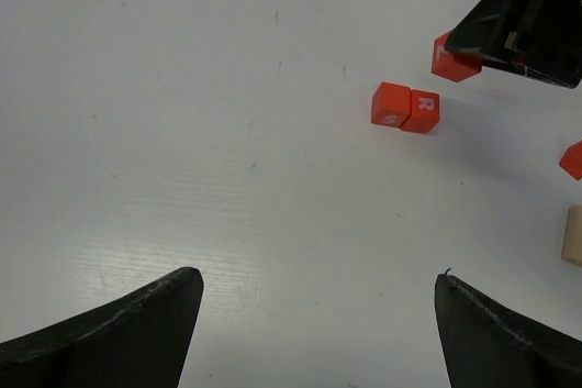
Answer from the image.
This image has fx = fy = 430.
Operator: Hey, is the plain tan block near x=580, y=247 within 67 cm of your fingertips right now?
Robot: Yes
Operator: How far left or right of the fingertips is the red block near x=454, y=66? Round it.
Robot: Right by 10 cm
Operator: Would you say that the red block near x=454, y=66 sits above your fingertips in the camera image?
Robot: Yes
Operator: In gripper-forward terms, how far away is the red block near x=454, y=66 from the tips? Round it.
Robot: 24 cm
